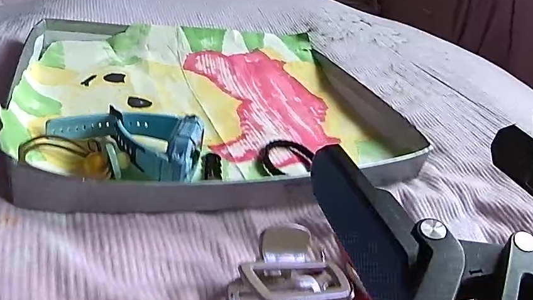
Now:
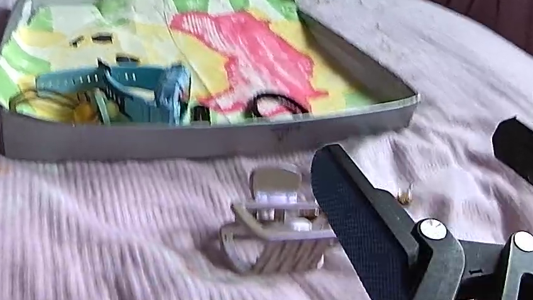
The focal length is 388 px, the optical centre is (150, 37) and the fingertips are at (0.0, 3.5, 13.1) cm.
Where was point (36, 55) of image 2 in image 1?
[46, 94]
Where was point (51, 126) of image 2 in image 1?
[61, 179]
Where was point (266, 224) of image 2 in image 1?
[273, 284]
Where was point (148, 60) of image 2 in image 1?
[161, 104]
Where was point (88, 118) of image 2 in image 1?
[98, 169]
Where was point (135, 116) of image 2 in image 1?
[146, 169]
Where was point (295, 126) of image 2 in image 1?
[307, 180]
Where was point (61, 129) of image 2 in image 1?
[71, 182]
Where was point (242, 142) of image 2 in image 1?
[253, 197]
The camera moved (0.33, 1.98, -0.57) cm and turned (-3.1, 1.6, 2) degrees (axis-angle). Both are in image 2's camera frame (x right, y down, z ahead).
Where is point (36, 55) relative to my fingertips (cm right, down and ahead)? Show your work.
Match in image 1: (46, 94)
Lens distortion: too large to triangulate
Depth ≈ 33.1 cm
Right of the camera ≈ -10.1 cm
Down from the camera ≈ 1.6 cm
Offset = (right, down, depth) - fingertips = (-10.1, 1.6, 33.1) - (0.0, 3.5, 13.1) = (-10.1, -1.9, 20.0) cm
Between the fingers? no
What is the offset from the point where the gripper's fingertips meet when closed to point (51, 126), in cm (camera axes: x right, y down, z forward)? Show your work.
Match in image 1: (61, 179)
Lens distortion: too large to triangulate
Depth ≈ 20.8 cm
Right of the camera ≈ -5.5 cm
Down from the camera ≈ 5.0 cm
Offset = (right, down, depth) - fingertips = (-5.5, 5.0, 20.8) - (0.0, 3.5, 13.1) = (-5.5, 1.5, 7.7) cm
Between the fingers? no
